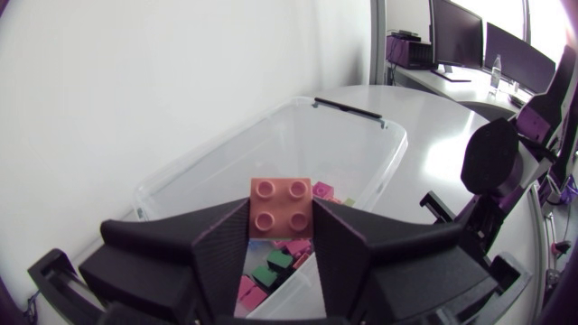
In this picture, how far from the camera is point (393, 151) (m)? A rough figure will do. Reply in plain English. Point (393, 151) lies at roughly 0.19 m from the camera.
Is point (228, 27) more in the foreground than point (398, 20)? Yes.
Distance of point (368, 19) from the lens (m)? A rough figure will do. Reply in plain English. Point (368, 19) has a depth from the camera of 1.22 m.
